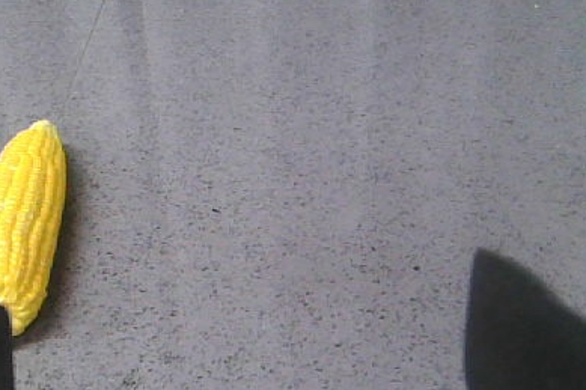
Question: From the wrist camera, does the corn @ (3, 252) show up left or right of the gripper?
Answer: left

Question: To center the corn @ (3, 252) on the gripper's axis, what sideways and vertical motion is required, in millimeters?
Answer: 117 mm to the left, 114 mm down

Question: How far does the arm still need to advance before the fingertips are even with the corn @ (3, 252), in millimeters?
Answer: 227 mm

